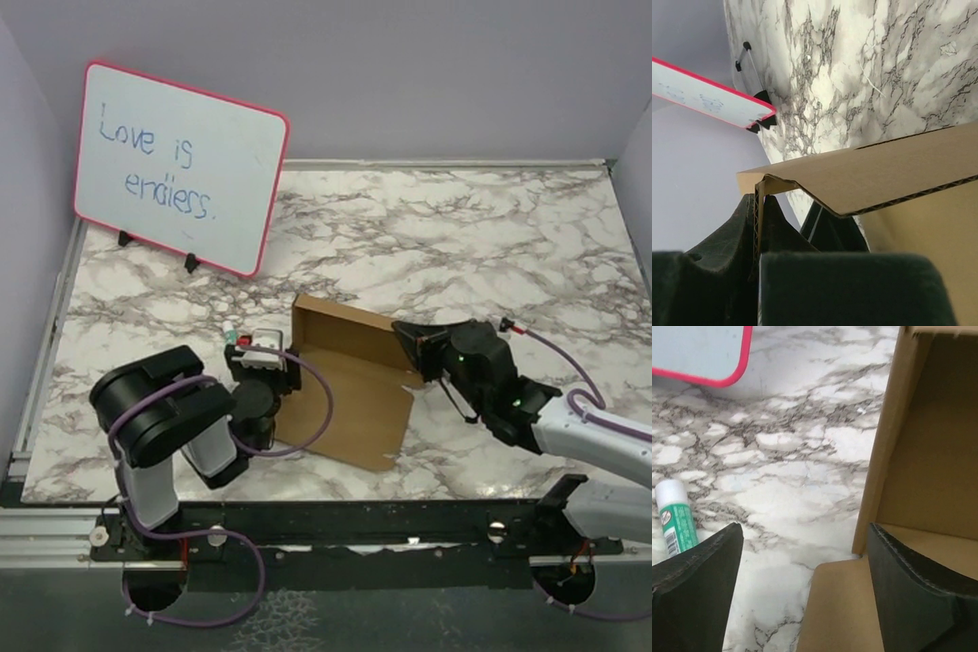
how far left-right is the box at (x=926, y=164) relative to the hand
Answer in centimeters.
right: 5.7
